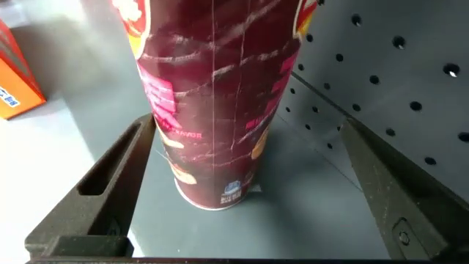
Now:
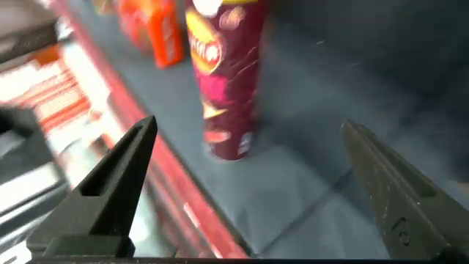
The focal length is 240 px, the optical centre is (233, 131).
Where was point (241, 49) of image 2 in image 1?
moved
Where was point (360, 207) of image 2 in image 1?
out of view
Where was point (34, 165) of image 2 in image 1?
out of view
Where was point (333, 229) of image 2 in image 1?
out of view
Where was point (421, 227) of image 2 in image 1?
on the gripper
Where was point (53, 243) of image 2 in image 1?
on the gripper
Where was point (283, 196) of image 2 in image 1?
out of view
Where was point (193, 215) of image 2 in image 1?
out of view
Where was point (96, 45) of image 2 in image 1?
out of view
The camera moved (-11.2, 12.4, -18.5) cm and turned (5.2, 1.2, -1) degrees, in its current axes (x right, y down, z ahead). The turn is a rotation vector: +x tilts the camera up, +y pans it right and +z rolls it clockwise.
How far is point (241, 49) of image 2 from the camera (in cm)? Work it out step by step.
Same point in image 1: it moved, so can't triangulate
Depth ≈ 19.8 cm
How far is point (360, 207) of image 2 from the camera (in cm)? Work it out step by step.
Same point in image 1: out of view, so can't triangulate
Depth ≈ 28.2 cm
